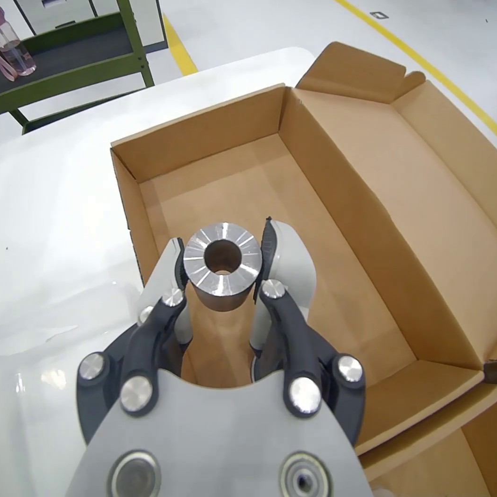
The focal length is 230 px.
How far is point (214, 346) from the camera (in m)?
0.22
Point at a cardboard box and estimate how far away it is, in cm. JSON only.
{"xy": [417, 225], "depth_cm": 18.4}
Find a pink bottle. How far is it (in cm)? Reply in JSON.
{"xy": [18, 62], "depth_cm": 68.2}
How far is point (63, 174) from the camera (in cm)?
31.2
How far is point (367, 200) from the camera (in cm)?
19.9
